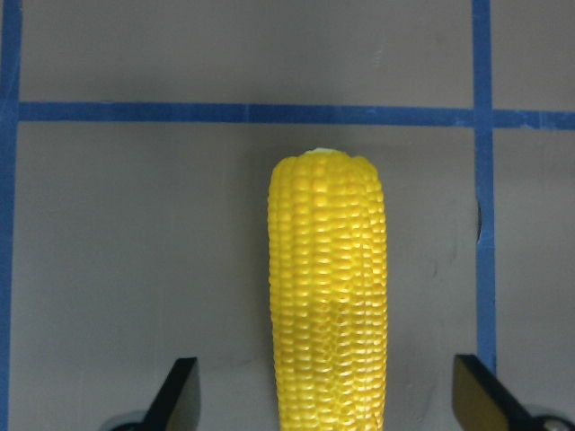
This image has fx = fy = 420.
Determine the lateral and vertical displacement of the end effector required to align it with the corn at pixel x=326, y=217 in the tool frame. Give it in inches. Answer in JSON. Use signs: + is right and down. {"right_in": 0.1, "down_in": -2.2}
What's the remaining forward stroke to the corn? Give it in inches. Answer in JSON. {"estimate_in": 0.3}
